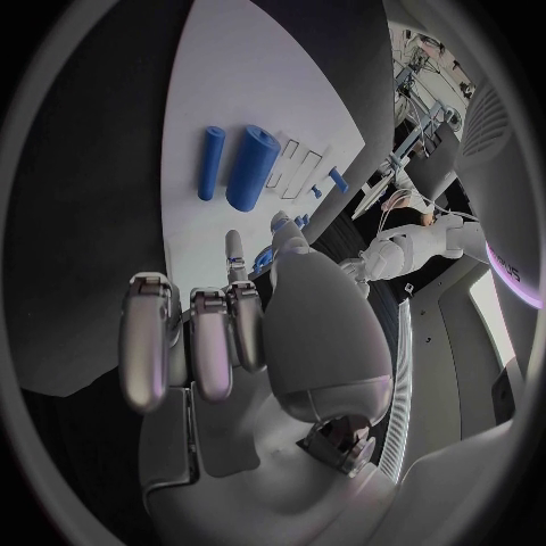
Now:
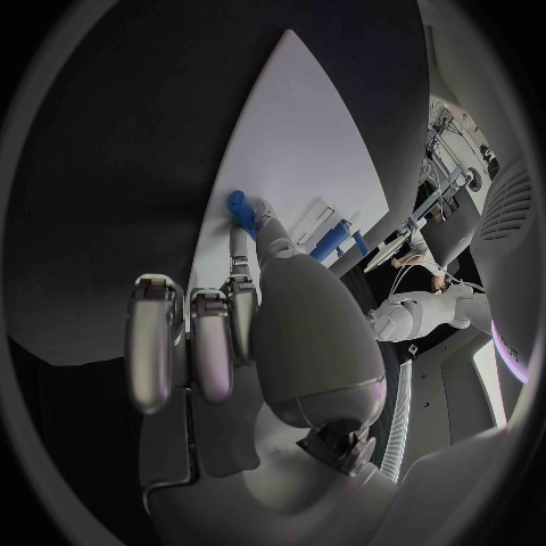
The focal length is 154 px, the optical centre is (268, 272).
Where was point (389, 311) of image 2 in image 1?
[378, 248]
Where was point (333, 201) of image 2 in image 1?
[298, 135]
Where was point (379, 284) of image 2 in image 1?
[368, 229]
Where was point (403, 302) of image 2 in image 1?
[392, 237]
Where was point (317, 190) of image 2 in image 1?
[276, 124]
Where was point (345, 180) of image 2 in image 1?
[306, 110]
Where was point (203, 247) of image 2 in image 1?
[168, 212]
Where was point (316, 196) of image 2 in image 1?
[277, 131]
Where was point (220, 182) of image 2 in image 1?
[166, 136]
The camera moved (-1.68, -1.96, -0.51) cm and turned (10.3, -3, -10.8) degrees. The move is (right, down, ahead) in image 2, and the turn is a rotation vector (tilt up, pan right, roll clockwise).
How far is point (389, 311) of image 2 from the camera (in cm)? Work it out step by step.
Match in image 1: (378, 248)
Lens distortion: too large to triangulate
Depth: about 34.1 cm
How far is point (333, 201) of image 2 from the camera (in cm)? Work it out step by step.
Match in image 1: (298, 135)
Lens distortion: too large to triangulate
Depth: about 17.5 cm
